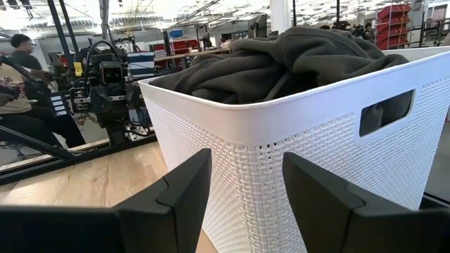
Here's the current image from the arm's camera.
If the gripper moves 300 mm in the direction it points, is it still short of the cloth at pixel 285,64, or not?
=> no
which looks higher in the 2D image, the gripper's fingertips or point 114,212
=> The gripper's fingertips are higher in the 2D image.
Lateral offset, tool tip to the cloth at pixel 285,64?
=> Maybe 59 mm right.
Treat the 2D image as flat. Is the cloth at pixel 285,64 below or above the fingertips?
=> The cloth at pixel 285,64 appears above the fingertips in the 2D image.
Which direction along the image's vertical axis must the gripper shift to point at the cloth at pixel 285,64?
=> The gripper should go up.
